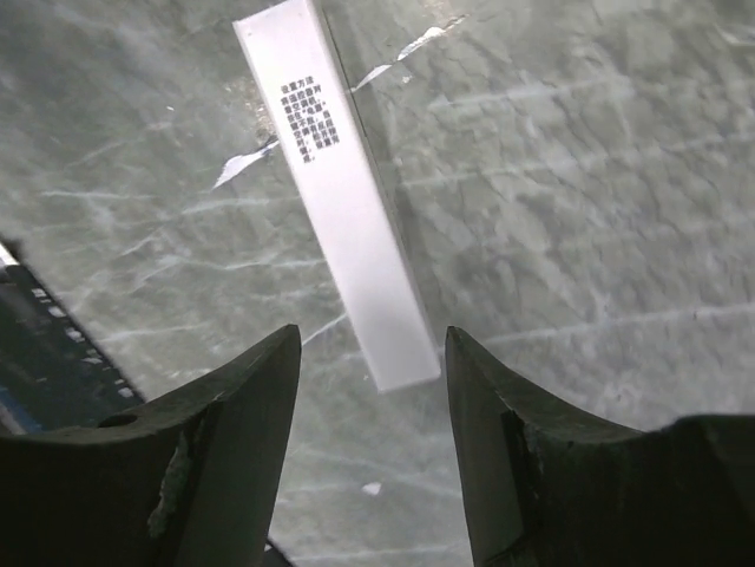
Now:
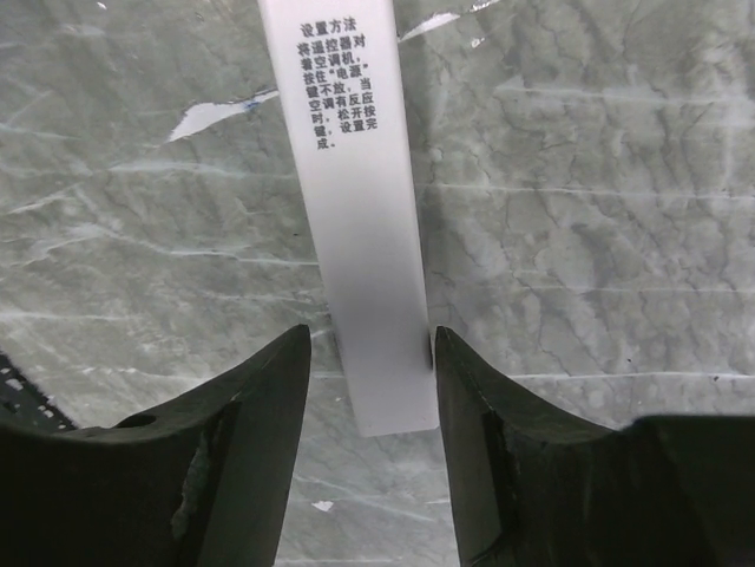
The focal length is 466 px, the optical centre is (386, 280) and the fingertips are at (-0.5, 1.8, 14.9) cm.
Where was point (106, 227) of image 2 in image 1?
[181, 255]
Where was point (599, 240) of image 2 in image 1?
[543, 205]
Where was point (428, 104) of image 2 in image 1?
[384, 127]
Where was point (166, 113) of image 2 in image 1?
[213, 168]
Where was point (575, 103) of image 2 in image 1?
[488, 104]
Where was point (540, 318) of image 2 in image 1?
[515, 279]
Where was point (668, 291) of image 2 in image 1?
[617, 239]
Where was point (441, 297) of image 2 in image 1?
[428, 273]
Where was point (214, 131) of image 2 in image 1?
[244, 174]
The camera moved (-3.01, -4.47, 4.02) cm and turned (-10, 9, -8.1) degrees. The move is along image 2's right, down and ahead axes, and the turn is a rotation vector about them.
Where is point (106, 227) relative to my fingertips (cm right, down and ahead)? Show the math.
Match in image 1: (181, 255)
Lens distortion: small
Corrected for the turn = (181, 255) rotated by (10, -9, 8.1) degrees = (90, 128)
Disparity in y = 128 - 227 = -99 px
Pixels from centre = 128 - 280 = -152 px
Depth = (focal length * move down - pixels from centre * move ahead) / disparity = (466 * (-4.47) - (-152) * 4.02) / (-99) = (-2083.02 - (-611.04)) / (-99) = -1471.98 / (-99) = 14.9 cm
Right of the camera = (x - centre x) * depth / focal length = (106 - 386) * 14.9 / 466 = -9.0 cm
Down from the camera = (y - centre y) * depth / focal length = (227 - 280) * 14.9 / 466 = -1.7 cm
From the fingertips = (right, down, depth) - fingertips = (-9.0, -1.7, 14.9) - (-0.5, 1.8, 14.9) = (-8.5, -3.5, 0.0) cm
Between the fingers? no
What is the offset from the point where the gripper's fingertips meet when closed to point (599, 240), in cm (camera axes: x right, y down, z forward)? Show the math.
Match in image 1: (543, 205)
Lens distortion: small
Corrected for the turn = (543, 205) rotated by (10, -9, 8.1) degrees = (484, 142)
Disparity in x = 484 - 599 = -115 px
Pixels from centre = 484 - 386 = 98 px
Depth = (focal length * move right - pixels from centre * move ahead) / disparity = (466 * (-3.01) - 98 * 4.02) / (-115) = (-1402.66 - 393.96) / (-115) = -1796.62 / (-115) = 15.6 cm
Right of the camera = (x - centre x) * depth / focal length = (599 - 386) * 15.6 / 466 = 7.1 cm
Down from the camera = (y - centre y) * depth / focal length = (240 - 280) * 15.6 / 466 = -1.3 cm
From the fingertips = (right, down, depth) - fingertips = (7.1, -1.3, 15.6) - (-0.5, 1.8, 14.9) = (7.6, -3.1, 0.7) cm
Between the fingers? no
